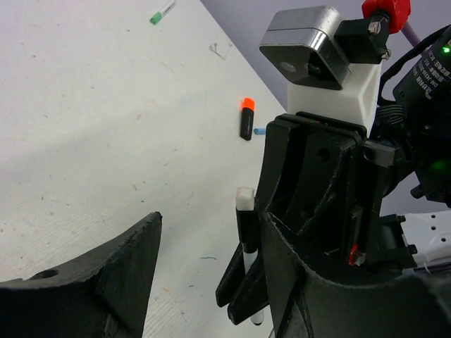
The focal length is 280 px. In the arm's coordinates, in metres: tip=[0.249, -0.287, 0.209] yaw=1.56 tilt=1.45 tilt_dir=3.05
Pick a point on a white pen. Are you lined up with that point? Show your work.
White pen: pixel (244, 198)
Going straight down, the gripper lands at: (113, 282)
Gap right in the image: about 0.008 m
Gap up in the image: about 0.005 m
Image right, in the arm's axes = (cos(yaw), sin(yaw)) = (cos(1.56), sin(1.56)) = (0.011, 1.000)
Image up, in the arm's axes = (-sin(yaw), cos(yaw)) = (-1.000, 0.011)
Move = gap right * image right + gap up * image up = 0.008 * (0.011, 1.000) + 0.005 * (-1.000, 0.011) = (-0.005, 0.008) m
New position = tip + move = (0.249, -0.287) + (-0.005, 0.008) = (0.244, -0.279) m
Length of the move = sqrt((-0.005)^2 + 0.008^2) = 0.009 m
Lined up (within 0.02 m)? 0.009 < 0.02, so yes
